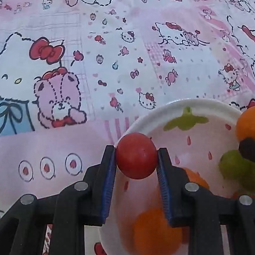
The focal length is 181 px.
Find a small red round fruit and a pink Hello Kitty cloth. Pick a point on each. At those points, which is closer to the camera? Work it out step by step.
Small red round fruit: pixel (136, 159), depth: about 10.2 cm
Pink Hello Kitty cloth: pixel (105, 50), depth: about 18.7 cm
Depths: 10.2 < 18.7
Answer: small red round fruit
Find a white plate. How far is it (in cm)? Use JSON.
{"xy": [208, 109], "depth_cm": 17.5}
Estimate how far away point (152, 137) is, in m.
0.159
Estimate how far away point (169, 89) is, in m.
0.181
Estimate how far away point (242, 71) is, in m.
0.202
